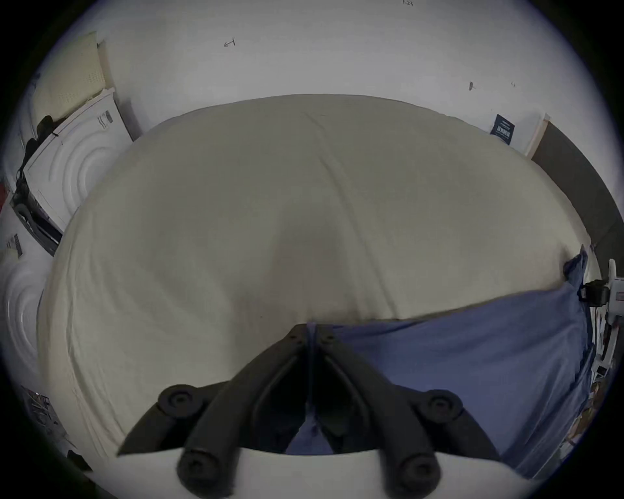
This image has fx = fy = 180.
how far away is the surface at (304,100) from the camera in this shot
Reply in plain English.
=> 17.3in.
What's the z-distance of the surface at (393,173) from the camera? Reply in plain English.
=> It's about 8.2in away.
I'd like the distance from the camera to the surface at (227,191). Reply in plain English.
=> 7.7in from the camera.
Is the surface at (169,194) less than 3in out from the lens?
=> No.
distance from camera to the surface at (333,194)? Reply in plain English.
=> 7.6in from the camera.
